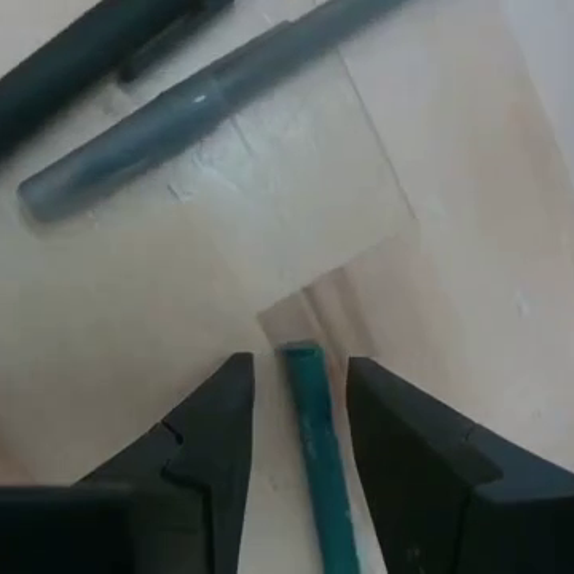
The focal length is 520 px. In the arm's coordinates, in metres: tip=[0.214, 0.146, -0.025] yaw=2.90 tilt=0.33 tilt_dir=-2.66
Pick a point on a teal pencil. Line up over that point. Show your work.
Teal pencil: at (316, 463)
Going straight down, the gripper lands at: (300, 378)
Gap right in the picture ≈ -0.001 m
Gap up in the picture ≈ -0.014 m
Picture right, in the arm's axes = (cos(yaw), sin(yaw)) = (cos(2.90), sin(2.90)) = (-0.971, 0.239)
Picture up, in the arm's axes = (-sin(yaw), cos(yaw)) = (-0.239, -0.971)
Move = gap right × picture right + gap up × picture up = -0.001 × (-0.971, 0.239) + (-0.014) × (-0.239, -0.971) = (0.004, 0.013) m
Goal = tip + move = (0.214, 0.146) + (0.004, 0.013) = (0.218, 0.159) m
Distance to move = √(0.004² + 0.013²) = 0.014 m
Lined up already (within 0.02 m)? 0.014 < 0.02, so yes
